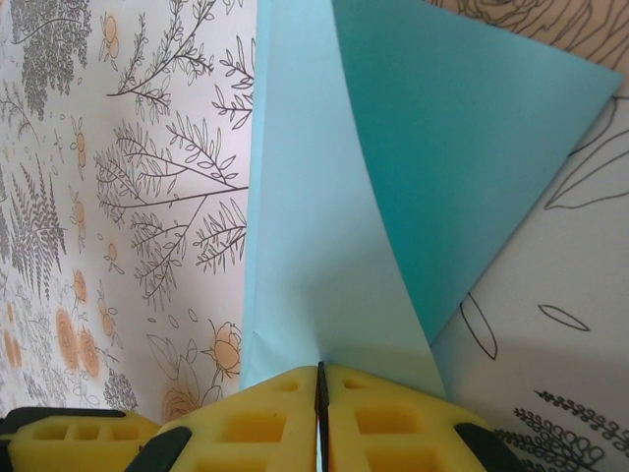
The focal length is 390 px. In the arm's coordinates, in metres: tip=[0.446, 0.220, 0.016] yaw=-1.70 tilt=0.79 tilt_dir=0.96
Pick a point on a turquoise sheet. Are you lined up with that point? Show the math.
Turquoise sheet: pixel (295, 246)
Where the gripper would land if lowered vertically: (329, 377)
Error right in the image ~ -0.007 m
Error up in the image ~ 0.033 m
Image right, in the arm's axes = (cos(yaw), sin(yaw)) = (cos(-1.70), sin(-1.70)) = (-0.129, -0.992)
Image up, in the arm's axes = (-sin(yaw), cos(yaw)) = (0.992, -0.129)
Move = error right * image right + error up * image up = -0.007 * (-0.129, -0.992) + 0.033 * (0.992, -0.129) = (0.034, 0.003) m
New position = tip + move = (0.446, 0.220) + (0.034, 0.003) = (0.480, 0.223) m
Distance to move = sqrt(0.034**2 + 0.003**2) = 0.034 m
Lined up (within 0.02 m)? 0.034 >= 0.02, so no
